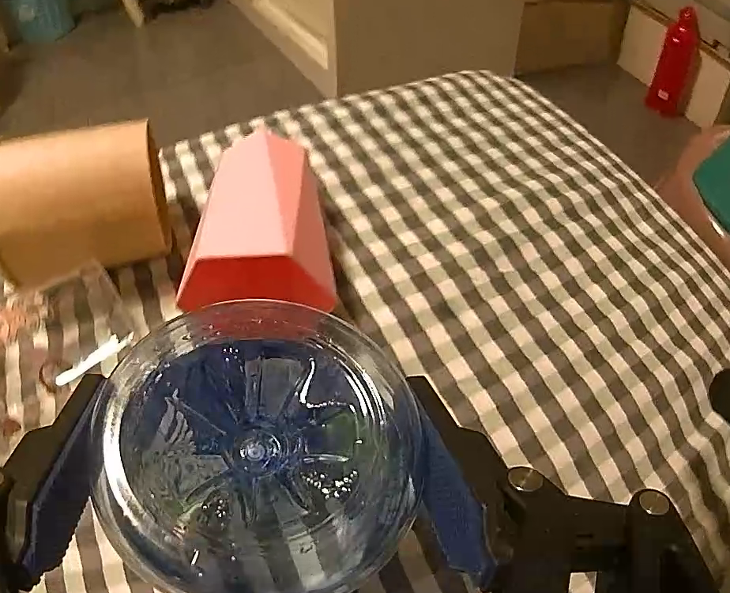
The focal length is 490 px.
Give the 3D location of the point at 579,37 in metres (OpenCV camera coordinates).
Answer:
(0.775, -0.826, 1.363)

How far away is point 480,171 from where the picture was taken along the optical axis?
0.296 metres

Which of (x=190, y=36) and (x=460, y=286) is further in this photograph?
(x=190, y=36)

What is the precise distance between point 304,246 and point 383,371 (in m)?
0.097

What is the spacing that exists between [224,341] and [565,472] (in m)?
0.161

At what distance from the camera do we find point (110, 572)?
151 millimetres

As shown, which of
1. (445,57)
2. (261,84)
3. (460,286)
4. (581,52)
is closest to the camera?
(460,286)

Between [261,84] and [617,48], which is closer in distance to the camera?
[261,84]

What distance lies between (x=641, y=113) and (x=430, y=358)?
1.546 m

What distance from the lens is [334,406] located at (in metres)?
0.098

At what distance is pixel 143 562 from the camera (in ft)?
0.256

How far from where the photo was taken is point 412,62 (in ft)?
3.732

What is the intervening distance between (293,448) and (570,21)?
1.651 m

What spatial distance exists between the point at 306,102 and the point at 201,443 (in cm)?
127.5

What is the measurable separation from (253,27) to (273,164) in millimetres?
1670

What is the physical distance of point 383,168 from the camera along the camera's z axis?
29.3cm

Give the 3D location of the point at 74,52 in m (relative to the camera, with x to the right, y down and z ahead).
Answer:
(-1.120, -0.981, 1.507)

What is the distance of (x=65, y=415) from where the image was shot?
8.4 cm

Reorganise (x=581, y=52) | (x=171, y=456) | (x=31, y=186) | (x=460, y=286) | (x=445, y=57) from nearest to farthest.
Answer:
(x=171, y=456) → (x=31, y=186) → (x=460, y=286) → (x=445, y=57) → (x=581, y=52)

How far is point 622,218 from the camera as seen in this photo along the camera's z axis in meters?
0.277

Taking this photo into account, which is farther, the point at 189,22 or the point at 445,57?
the point at 189,22

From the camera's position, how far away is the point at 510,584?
0.191 feet

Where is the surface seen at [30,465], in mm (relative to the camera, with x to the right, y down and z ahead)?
(-57, 32, 68)
